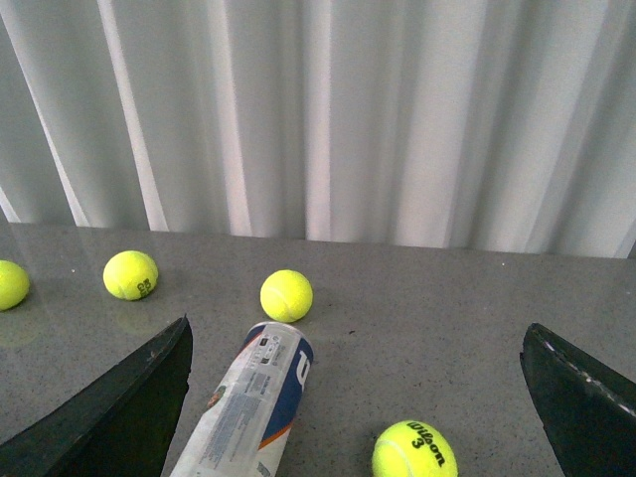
The picture puts the tennis can seen at column 253, row 402 at a depth of thirty-two centimetres.
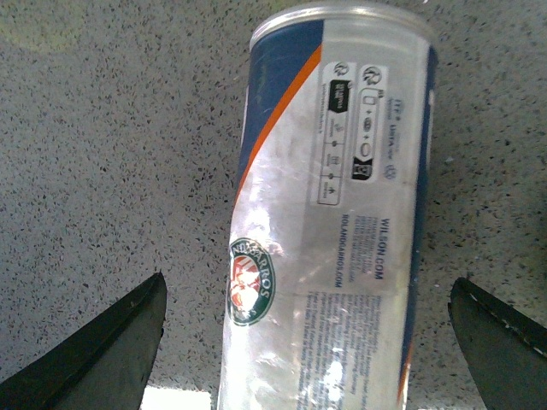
The picture puts the spot at pixel column 221, row 237 at a depth of eighteen centimetres.
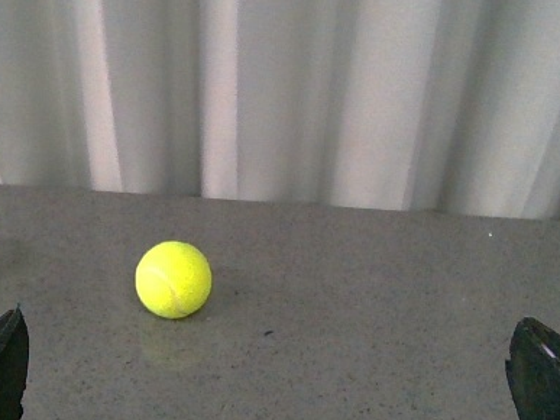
The picture puts the spot at pixel column 25, row 47 at a depth of sixty-three centimetres.
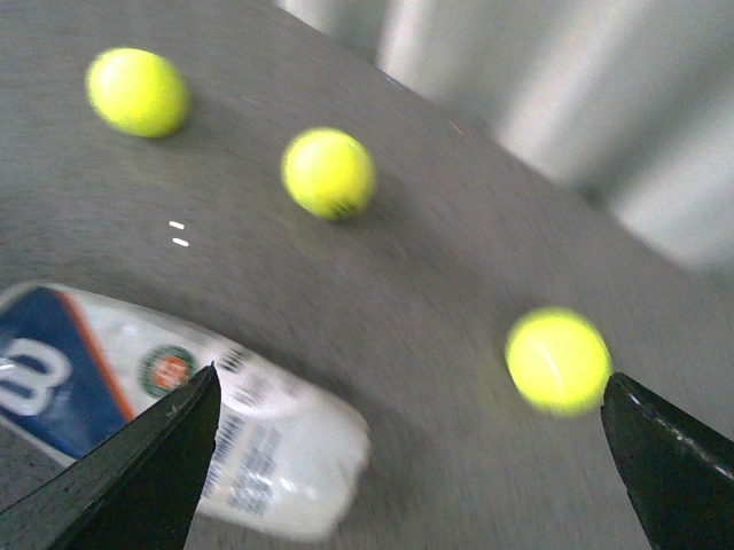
The picture puts the can seen at column 281, row 441 at a depth of twenty-three centimetres.
